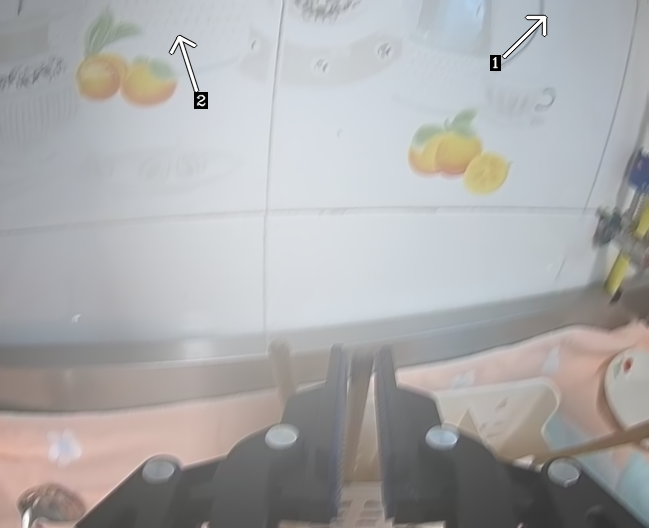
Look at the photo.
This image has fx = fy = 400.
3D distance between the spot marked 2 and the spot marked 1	10.4 inches
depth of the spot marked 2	7.6 inches
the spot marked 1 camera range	9.1 inches
